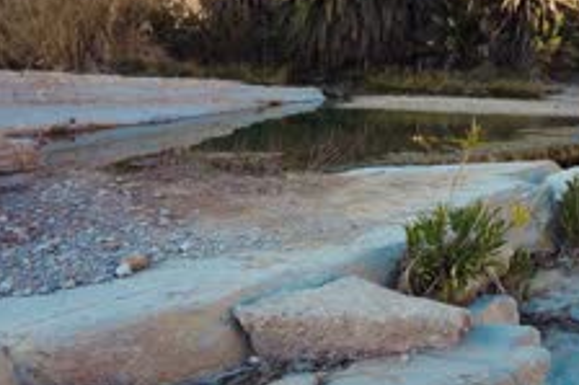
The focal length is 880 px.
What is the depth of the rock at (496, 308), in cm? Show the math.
Edges: (467, 310), (519, 309)
Real size ~ 24.0 cm
Apparent size = sqrt((519 - 467)**2 + (310 - 309)**2) = 52 px
Depth = focal length * real size / apparent size = 880 * 24.0 / 52 = 406.2 cm
